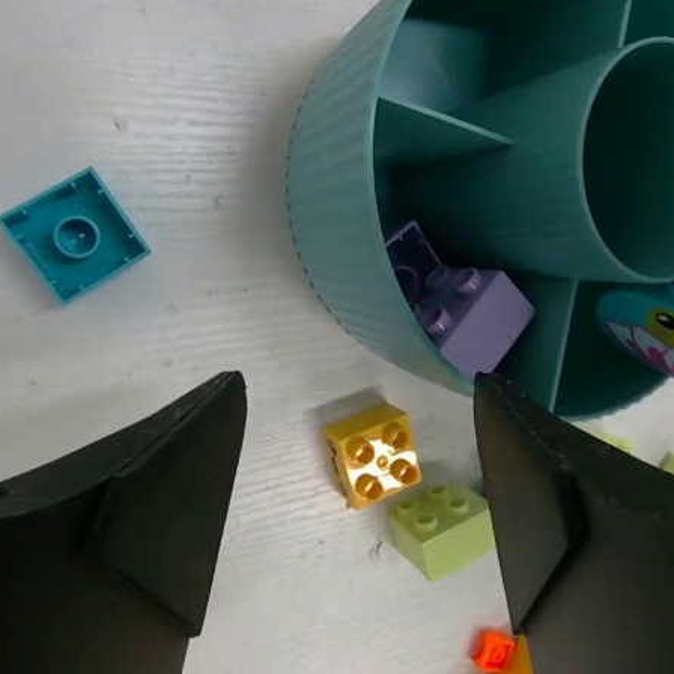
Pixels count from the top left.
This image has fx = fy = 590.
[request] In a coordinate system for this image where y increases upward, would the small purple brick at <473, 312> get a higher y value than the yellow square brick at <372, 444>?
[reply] yes
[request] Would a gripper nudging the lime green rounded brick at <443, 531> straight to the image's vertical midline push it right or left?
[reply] left
